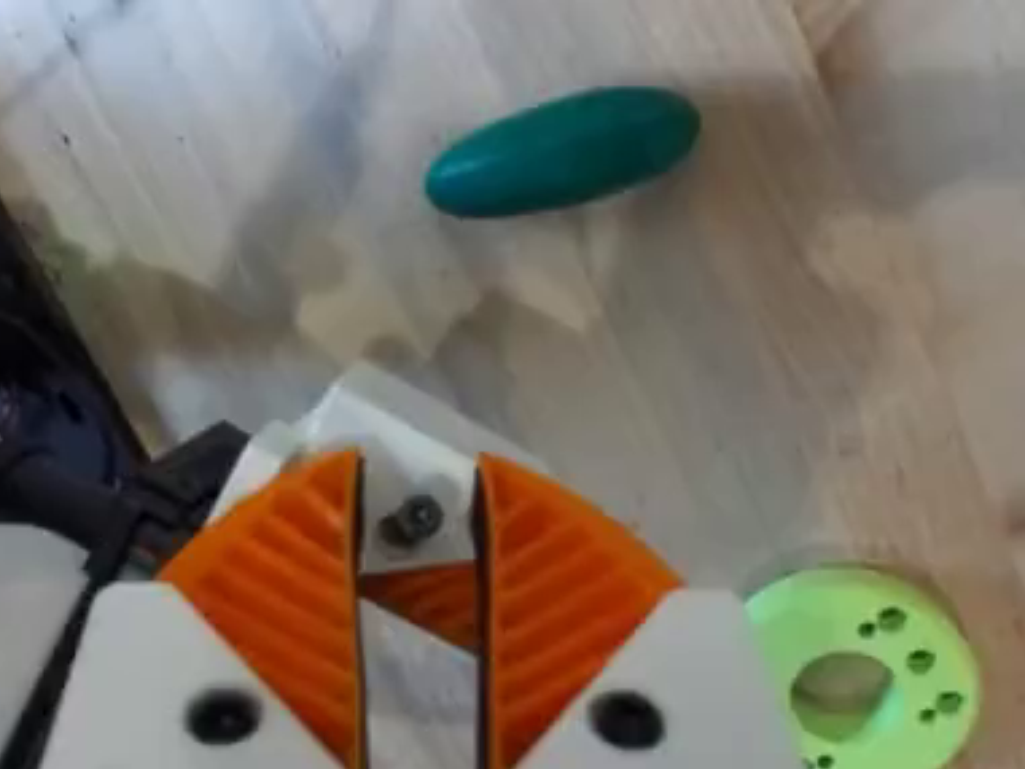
The width of the teal vegetable @ (563, 146) is 3.3 cm.
The real-world length of the teal vegetable @ (563, 146) comes to approximately 8.9 cm.
The image puts the teal vegetable @ (563, 146) at a depth of 30.7 cm.
